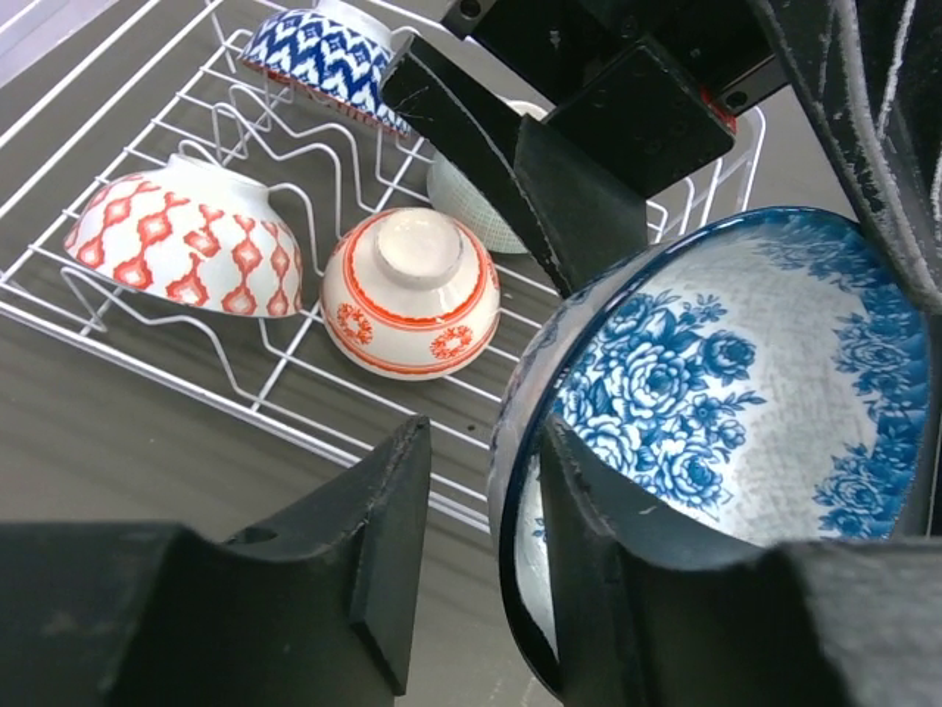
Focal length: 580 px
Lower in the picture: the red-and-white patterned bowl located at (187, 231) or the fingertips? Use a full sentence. In the picture, the fingertips appear lower than the red-and-white patterned bowl located at (187, 231).
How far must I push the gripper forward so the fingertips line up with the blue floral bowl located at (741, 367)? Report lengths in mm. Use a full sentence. The blue floral bowl located at (741, 367) lies ahead of the gripper tips, along the gripper axis, by 22 mm.
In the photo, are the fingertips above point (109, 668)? Yes.
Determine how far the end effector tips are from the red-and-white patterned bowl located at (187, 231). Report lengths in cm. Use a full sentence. Distance from the claw tips to the red-and-white patterned bowl located at (187, 231) is estimated at 18.8 cm.
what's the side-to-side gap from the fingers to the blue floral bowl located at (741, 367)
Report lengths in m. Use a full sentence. The sideways correction needed to align the end effector with the blue floral bowl located at (741, 367) is 0.074 m right.
